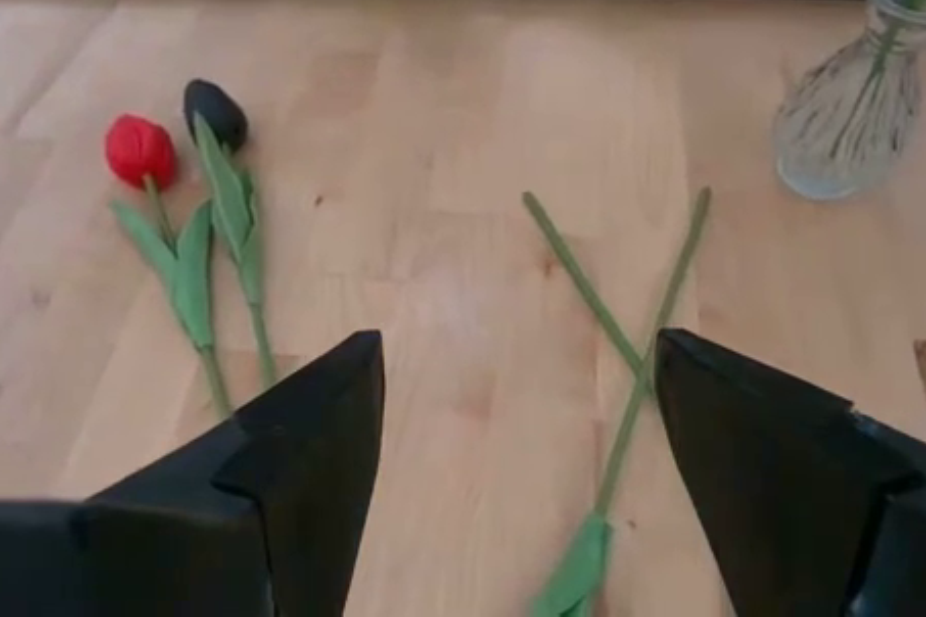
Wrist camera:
* **the leaf at (191,293) distance from lens:** 330 millimetres
* **fingertip advance needed to reach the thin green stem at (254,307):** 207 millimetres
* **the leaf at (191,293) side-to-side offset relative to the gripper:** left: 144 millimetres
* **lateral gap from the gripper to the thin green stem at (254,307):** left: 113 millimetres
